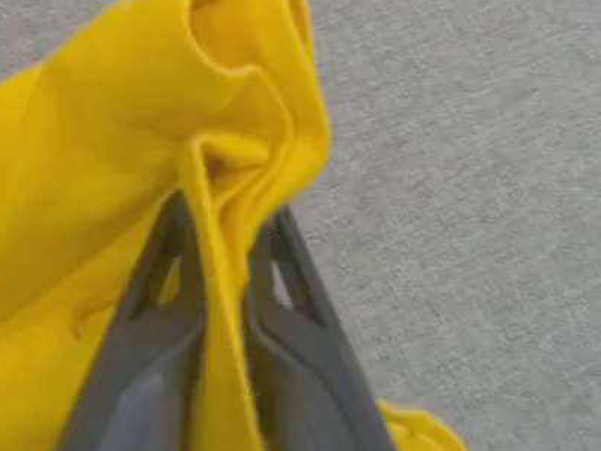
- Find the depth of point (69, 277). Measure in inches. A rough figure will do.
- Approximately 5 in.
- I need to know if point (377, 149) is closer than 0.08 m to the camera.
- No.
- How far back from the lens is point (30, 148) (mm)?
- Approximately 110 mm.
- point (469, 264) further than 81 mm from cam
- Yes.
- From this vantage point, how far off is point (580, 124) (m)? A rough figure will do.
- Approximately 0.19 m.
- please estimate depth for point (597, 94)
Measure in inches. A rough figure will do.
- Approximately 8 in.
